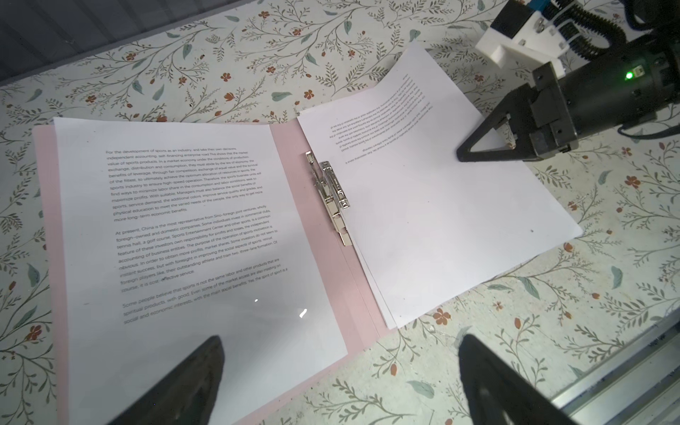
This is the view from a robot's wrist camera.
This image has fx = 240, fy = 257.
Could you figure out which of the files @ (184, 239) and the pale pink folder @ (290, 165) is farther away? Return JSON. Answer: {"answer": "pale pink folder"}
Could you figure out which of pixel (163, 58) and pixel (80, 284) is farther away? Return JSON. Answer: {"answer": "pixel (163, 58)"}
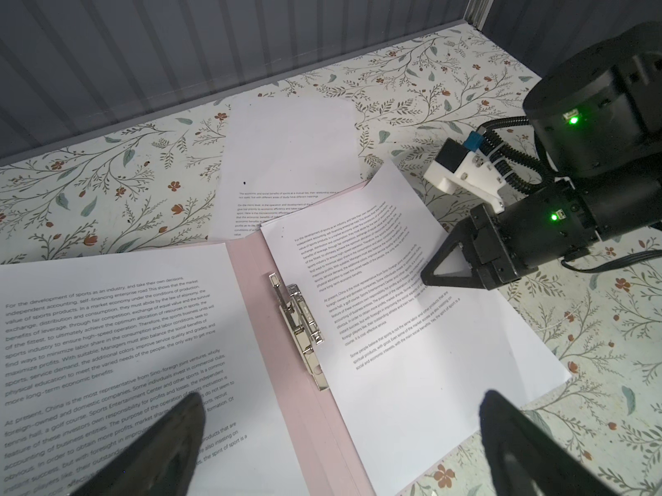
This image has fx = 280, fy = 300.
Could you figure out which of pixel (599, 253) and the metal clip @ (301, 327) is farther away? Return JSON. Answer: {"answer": "pixel (599, 253)"}
